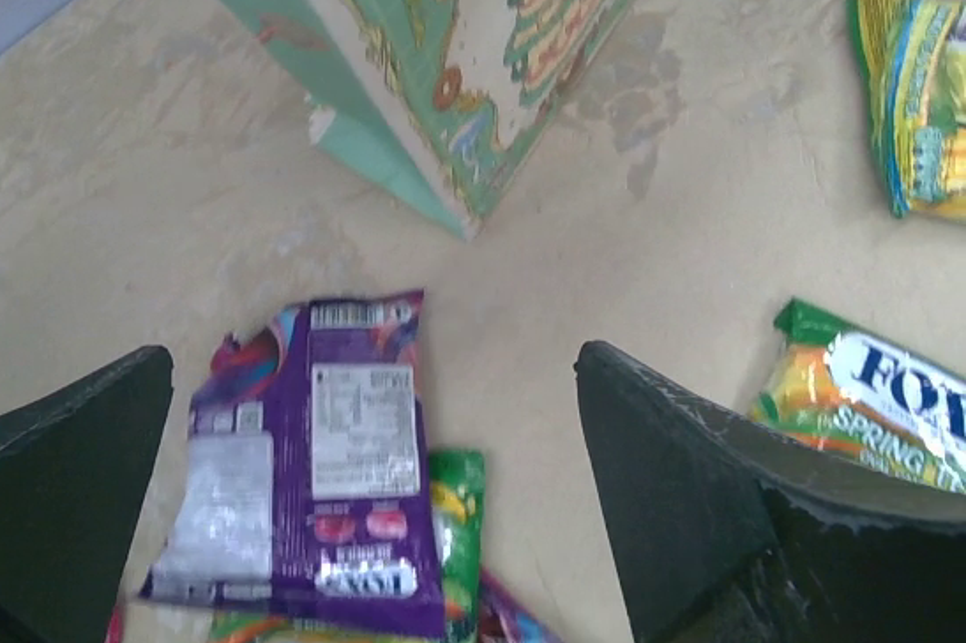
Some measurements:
Which direction, left or right, aligns the end effector with the yellow-green packet at column 908, row 36?
right

Check the distance from my fingertips to the purple candy packet at column 304, row 520.
18.9 cm

how far forward along the tool axis is the yellow-green packet at column 908, row 36 relative to the finger tips
23.5 cm

